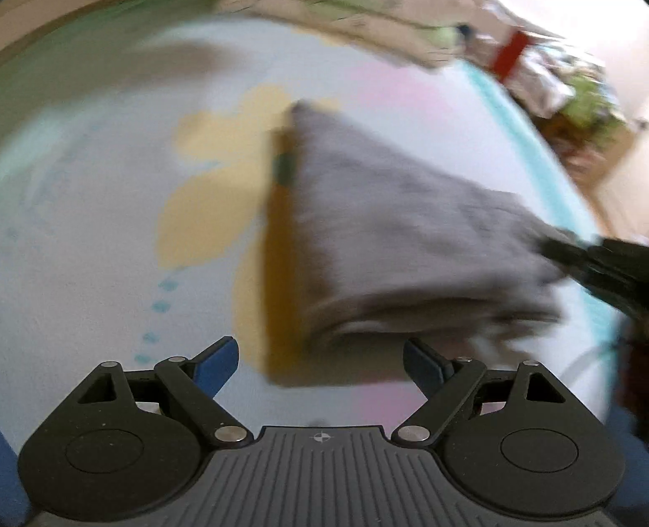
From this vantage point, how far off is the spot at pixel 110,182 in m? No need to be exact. 0.20 m
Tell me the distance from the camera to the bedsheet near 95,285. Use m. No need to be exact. 0.16 m
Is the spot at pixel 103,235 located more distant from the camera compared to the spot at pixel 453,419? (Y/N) Y
